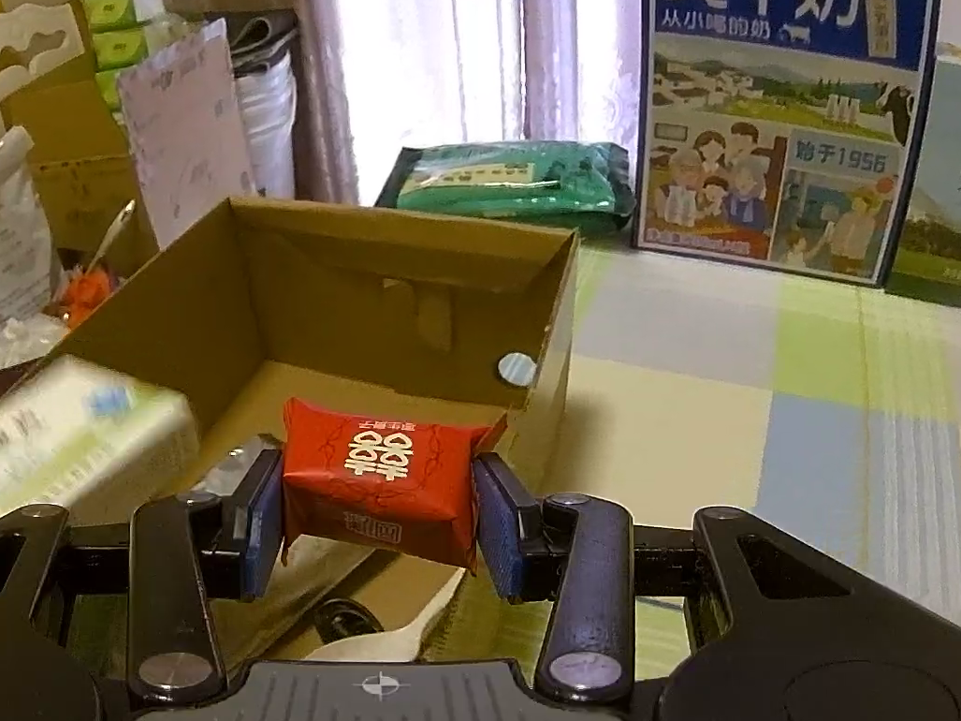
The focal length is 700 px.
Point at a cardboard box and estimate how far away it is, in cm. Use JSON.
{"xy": [357, 309], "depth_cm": 42.6}
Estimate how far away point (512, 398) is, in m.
0.42
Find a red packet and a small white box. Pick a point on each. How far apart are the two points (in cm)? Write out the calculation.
Red packet: pixel (383, 482), depth ≈ 13.2 cm
Small white box: pixel (92, 440), depth ≈ 20.7 cm
Difference in the image plane ≈ 9.2 cm
Depth difference = 20.7 − 13.2 = 7.5 cm
Straight-line distance = √(difference in the image plane² + depth difference²) = √(9.2² + 7.5²) = 11.9 cm
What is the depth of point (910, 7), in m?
0.35
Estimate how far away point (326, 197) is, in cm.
175.9
